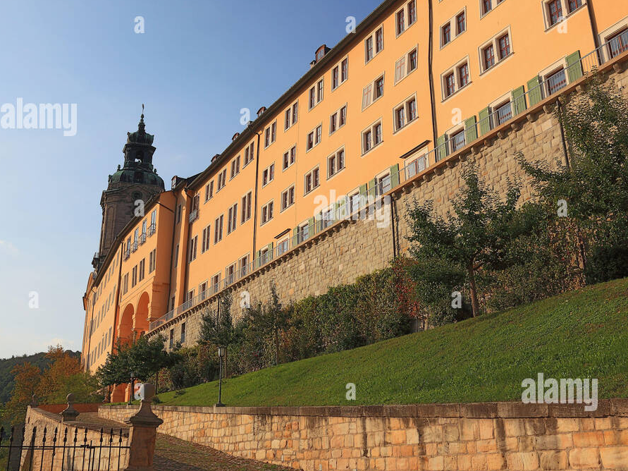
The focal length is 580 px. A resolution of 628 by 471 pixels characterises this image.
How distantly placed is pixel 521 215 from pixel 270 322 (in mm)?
15726

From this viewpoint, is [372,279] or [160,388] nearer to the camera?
[372,279]

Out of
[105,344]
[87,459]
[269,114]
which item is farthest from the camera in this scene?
[105,344]

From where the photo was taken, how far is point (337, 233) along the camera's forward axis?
96.7 ft

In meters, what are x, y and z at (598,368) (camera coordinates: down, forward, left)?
(2.00, 8.50, -4.27)

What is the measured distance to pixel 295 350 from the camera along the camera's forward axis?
27336 millimetres

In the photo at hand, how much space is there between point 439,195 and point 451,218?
208 inches

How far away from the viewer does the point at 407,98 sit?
94.6ft

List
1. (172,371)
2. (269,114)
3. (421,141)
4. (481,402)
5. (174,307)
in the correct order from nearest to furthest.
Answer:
1. (481,402)
2. (421,141)
3. (172,371)
4. (269,114)
5. (174,307)

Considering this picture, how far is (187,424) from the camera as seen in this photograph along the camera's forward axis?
798 inches

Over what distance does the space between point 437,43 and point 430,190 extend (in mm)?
8395

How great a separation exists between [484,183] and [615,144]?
6926mm

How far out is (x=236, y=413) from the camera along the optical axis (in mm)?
16292

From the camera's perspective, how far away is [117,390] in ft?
176

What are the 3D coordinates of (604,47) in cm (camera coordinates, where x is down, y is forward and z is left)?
(-640, 1933, -988)

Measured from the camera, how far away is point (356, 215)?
2844 centimetres

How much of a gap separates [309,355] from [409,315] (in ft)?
22.7

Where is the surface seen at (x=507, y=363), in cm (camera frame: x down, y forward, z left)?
(245, 1091, -369)

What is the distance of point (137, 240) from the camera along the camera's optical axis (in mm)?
61373

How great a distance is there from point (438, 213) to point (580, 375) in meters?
14.9

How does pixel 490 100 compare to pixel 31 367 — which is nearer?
pixel 490 100

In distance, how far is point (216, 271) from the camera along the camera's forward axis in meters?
45.4

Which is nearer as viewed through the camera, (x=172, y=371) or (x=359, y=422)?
(x=359, y=422)
